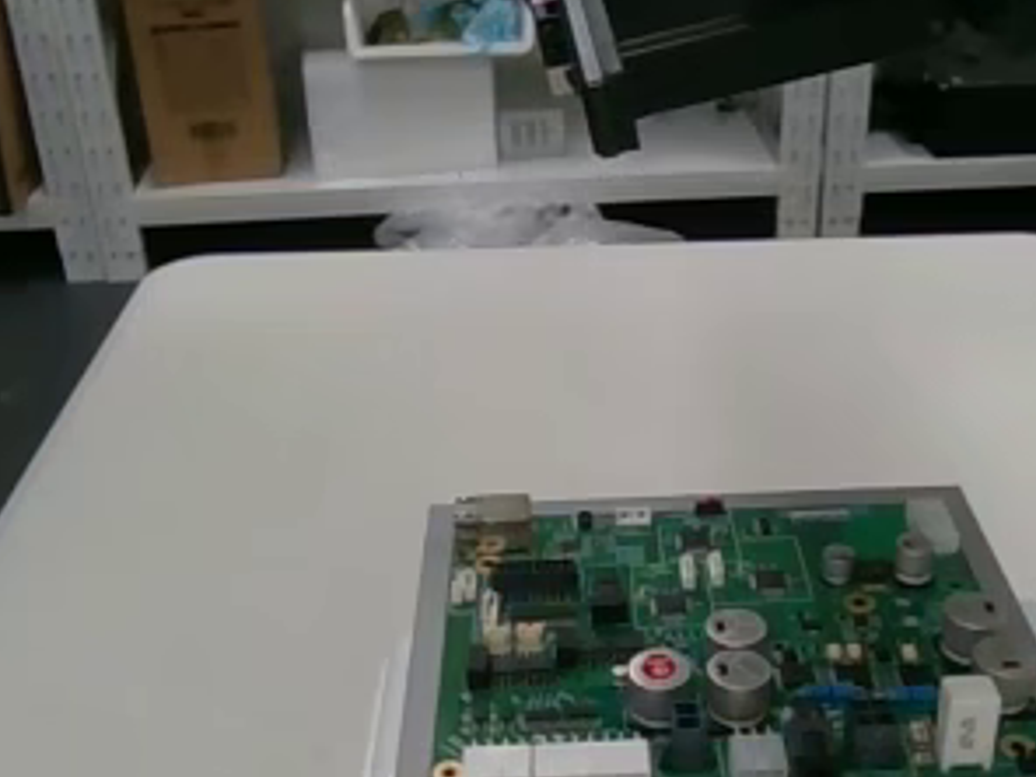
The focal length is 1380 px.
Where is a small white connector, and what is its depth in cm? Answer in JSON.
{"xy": [967, 715], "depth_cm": 37.0}
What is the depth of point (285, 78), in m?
2.711
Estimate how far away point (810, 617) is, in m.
0.443
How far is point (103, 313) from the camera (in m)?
2.517
